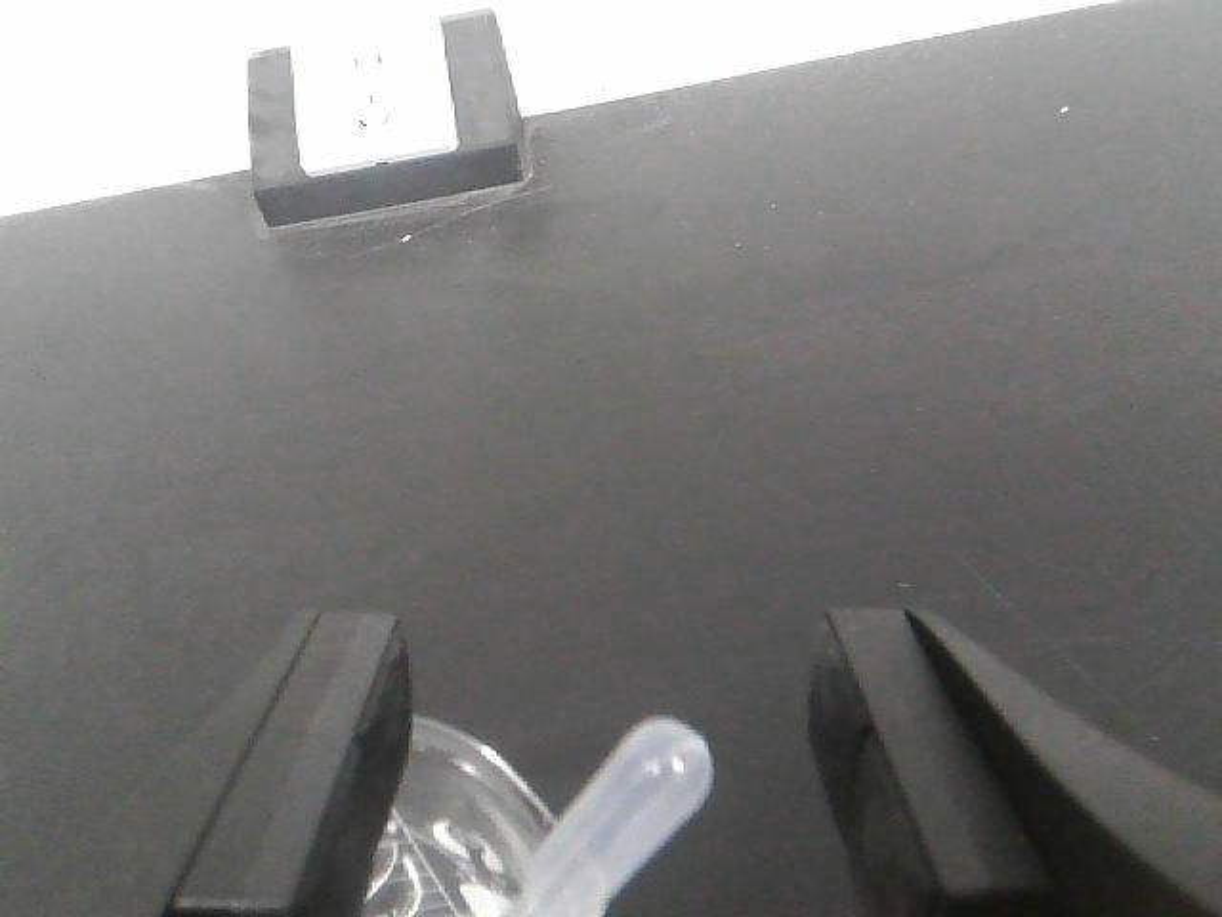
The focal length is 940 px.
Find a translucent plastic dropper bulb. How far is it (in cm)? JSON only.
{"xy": [632, 793], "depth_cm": 11.8}
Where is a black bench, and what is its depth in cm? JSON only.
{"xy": [766, 342], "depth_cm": 38.0}
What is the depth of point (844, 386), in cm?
35.3
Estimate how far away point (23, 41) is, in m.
0.531
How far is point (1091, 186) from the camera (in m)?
0.431
